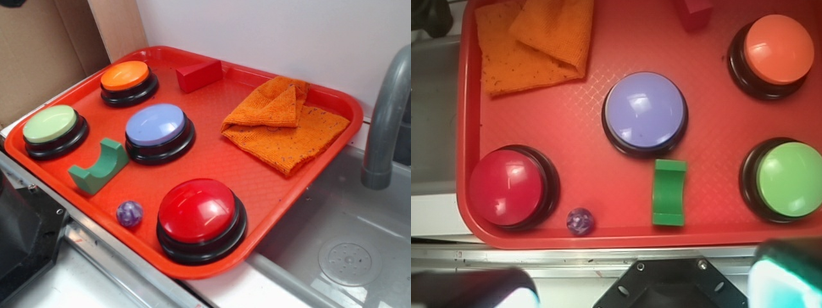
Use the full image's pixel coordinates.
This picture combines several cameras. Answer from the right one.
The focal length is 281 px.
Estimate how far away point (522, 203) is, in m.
0.251
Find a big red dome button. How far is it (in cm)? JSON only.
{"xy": [507, 187], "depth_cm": 24.8}
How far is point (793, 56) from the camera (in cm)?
26.2
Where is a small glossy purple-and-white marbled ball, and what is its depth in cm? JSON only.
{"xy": [579, 221], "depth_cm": 26.0}
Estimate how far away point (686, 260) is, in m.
0.257
